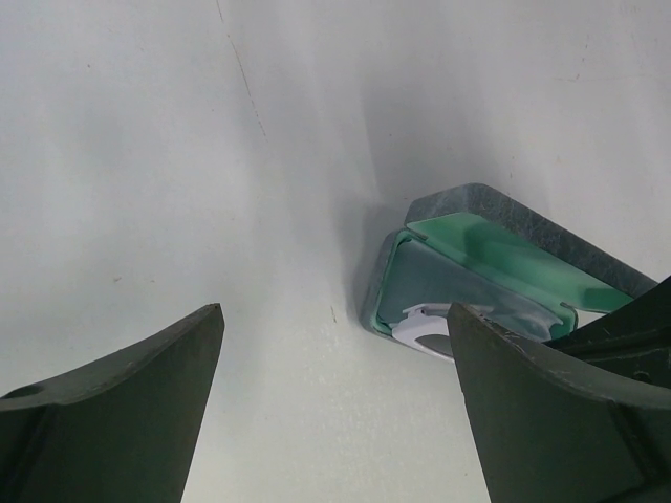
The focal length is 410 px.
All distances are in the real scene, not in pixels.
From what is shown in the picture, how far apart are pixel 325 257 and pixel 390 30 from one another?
0.17 m

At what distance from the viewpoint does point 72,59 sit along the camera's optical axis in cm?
20.3

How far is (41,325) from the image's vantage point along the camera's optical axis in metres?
0.19

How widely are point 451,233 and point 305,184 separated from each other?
0.292ft

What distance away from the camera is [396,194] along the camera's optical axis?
269 millimetres

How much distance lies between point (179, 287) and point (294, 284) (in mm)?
61

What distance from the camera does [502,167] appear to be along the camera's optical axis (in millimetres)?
306

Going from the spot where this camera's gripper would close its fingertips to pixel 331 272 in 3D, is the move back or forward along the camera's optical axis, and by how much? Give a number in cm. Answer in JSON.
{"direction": "forward", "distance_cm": 9.6}

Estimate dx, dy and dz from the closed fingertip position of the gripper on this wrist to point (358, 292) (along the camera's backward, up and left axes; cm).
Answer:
(-10.1, -0.6, -1.3)

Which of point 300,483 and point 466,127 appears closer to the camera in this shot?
point 300,483

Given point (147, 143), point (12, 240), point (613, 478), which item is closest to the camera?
point (613, 478)

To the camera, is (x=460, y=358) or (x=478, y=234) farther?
(x=478, y=234)

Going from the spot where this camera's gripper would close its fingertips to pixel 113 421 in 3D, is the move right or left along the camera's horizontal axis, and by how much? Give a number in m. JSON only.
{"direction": "left", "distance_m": 0.041}

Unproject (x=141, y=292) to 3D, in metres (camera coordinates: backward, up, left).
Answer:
(-0.203, -0.019, 0.099)

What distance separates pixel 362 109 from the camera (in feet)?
0.87

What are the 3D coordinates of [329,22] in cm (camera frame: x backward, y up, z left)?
(-26.2, 15.0, 0.6)

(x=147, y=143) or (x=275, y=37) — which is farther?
(x=275, y=37)

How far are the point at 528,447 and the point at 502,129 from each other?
0.901ft

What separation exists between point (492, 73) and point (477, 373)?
271 millimetres

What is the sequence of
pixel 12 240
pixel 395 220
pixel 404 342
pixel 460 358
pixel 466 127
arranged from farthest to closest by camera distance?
pixel 466 127, pixel 395 220, pixel 404 342, pixel 12 240, pixel 460 358

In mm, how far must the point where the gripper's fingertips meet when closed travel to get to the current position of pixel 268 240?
94

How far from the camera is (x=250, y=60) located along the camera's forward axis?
0.785ft

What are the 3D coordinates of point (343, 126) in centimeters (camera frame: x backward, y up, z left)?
(-25.9, 8.1, -0.3)

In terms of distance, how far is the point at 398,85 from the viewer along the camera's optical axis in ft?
0.91

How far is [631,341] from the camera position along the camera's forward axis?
17.8cm

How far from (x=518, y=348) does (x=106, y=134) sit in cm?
21.0

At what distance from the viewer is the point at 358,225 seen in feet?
0.84
